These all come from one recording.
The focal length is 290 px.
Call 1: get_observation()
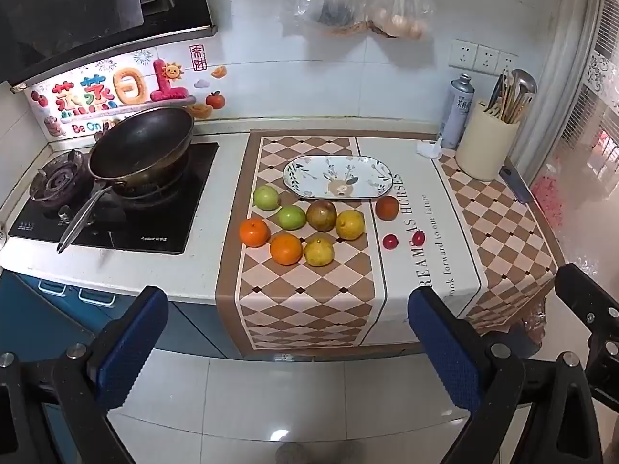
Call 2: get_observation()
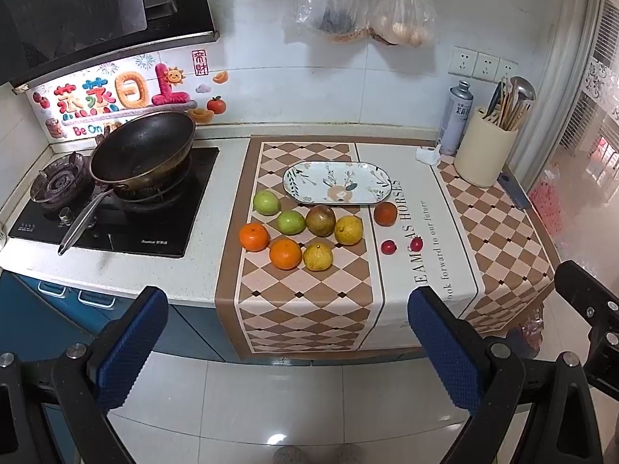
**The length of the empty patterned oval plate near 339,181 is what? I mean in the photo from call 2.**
The maximum extent of the empty patterned oval plate near 339,181 is roughly 27.7 cm.

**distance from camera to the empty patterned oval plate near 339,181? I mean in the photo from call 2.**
The camera depth at the empty patterned oval plate near 339,181 is 74.8 cm.

